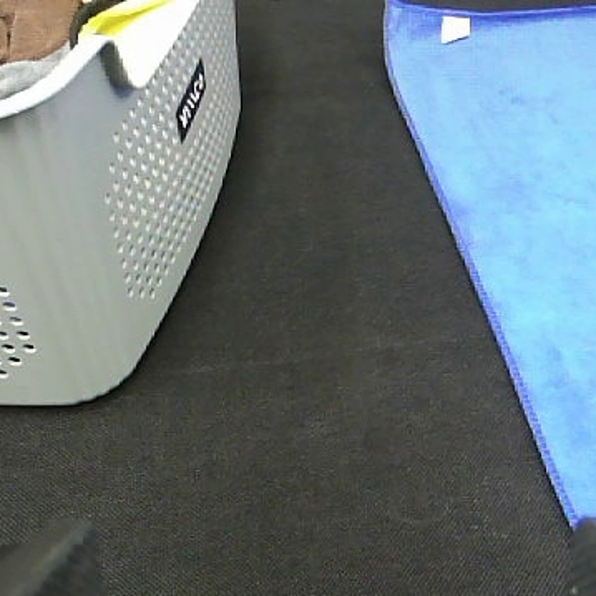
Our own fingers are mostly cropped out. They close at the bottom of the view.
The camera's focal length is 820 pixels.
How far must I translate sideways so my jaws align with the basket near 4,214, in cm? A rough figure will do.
left 13 cm
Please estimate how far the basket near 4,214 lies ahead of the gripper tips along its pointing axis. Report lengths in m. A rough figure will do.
around 0.24 m
